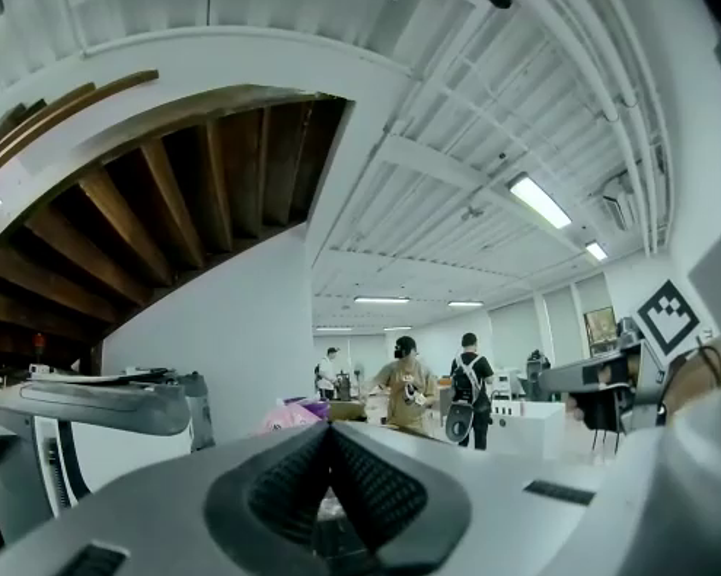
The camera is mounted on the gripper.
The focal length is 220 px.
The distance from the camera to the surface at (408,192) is 2.0 m.
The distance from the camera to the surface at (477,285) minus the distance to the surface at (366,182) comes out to 2.9 m.
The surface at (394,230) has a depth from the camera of 2.6 m.
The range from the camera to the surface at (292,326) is 1.7 m.
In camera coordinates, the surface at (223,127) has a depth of 0.8 m.
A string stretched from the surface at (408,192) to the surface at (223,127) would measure 1.6 m.
